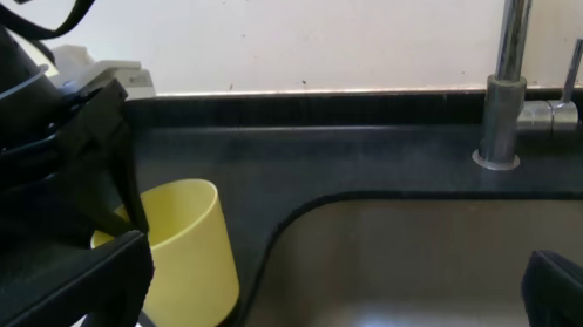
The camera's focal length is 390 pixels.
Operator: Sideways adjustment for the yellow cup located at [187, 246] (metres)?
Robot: left by 0.08
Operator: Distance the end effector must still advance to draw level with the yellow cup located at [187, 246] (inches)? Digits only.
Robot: 3
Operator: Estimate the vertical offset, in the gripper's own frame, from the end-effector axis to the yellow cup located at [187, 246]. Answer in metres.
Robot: down by 0.08
